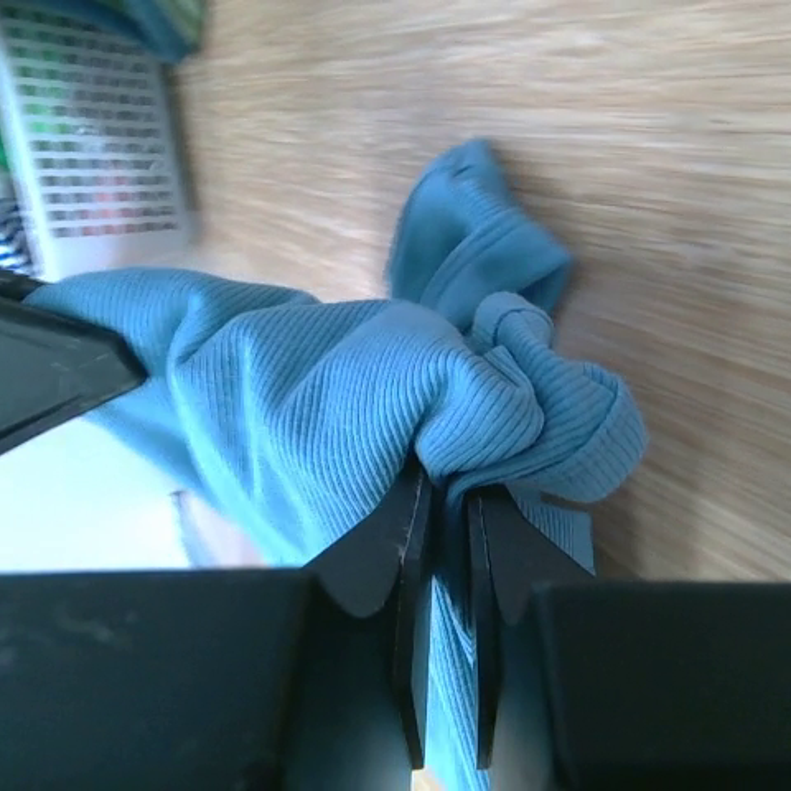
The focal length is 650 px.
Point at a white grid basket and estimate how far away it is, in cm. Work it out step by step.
Pixel: (91, 139)
Edge pixels: (5, 143), (170, 109)
Span in the image = sqrt((170 - 5)**2 + (143 - 109)**2) = 168 px
Physical span ~ 10.9 cm
Depth = focal length * physical span / span in the image = 650 * 10.9 / 168 = 42.2 cm
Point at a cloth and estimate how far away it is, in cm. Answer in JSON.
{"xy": [313, 414], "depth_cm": 12.8}
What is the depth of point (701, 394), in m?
0.150
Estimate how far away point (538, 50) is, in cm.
16.8
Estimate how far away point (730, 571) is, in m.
0.154
